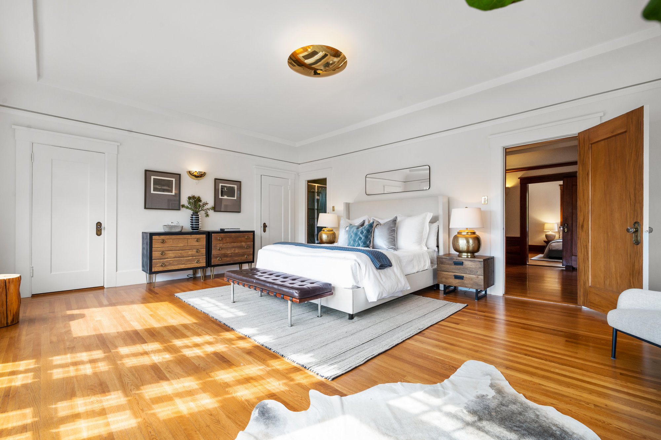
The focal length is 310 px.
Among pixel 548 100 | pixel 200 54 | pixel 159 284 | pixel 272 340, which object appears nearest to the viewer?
pixel 272 340

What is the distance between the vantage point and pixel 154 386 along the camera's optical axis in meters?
1.98

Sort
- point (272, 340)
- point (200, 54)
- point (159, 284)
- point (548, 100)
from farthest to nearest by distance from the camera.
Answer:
point (159, 284) → point (548, 100) → point (200, 54) → point (272, 340)

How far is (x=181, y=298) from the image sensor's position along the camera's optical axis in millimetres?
4102

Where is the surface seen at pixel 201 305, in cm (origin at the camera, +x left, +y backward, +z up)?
(154, -375, -102)

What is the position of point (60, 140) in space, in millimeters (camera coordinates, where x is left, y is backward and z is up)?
(3734, -4344, 1101)

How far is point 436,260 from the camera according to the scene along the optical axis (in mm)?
4574

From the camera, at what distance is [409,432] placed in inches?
61.7

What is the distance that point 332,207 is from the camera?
264 inches

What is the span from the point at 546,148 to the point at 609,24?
3.39m

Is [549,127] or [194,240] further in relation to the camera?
[194,240]

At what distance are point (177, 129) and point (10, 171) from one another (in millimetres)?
2208

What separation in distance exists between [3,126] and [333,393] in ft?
16.8

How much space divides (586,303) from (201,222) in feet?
18.8

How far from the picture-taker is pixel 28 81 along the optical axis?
3791 millimetres

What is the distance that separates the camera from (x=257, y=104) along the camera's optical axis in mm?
4641

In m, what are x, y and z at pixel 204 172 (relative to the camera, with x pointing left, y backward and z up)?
(2.29, -5.70, 0.86)

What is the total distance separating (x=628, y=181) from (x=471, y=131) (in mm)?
2035

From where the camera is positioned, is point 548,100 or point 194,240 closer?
point 548,100

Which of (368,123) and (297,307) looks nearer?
(297,307)

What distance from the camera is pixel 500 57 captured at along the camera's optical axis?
331 centimetres

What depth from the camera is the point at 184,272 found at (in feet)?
18.2

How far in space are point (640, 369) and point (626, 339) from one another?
2.26 ft
